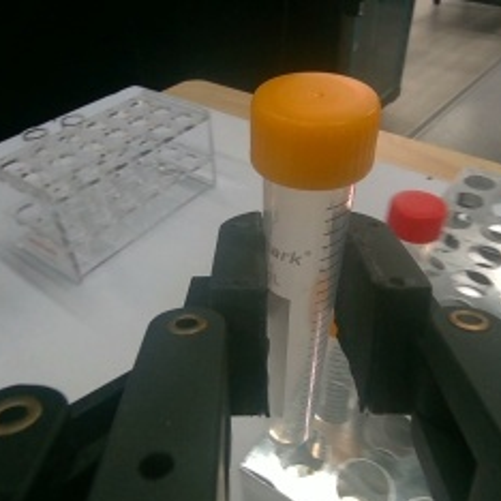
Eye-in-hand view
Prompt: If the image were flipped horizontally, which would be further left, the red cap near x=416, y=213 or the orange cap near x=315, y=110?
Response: the red cap

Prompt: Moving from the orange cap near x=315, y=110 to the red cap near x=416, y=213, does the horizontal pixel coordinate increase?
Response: yes

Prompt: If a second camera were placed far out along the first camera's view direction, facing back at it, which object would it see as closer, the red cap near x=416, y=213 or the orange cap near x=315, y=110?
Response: the red cap

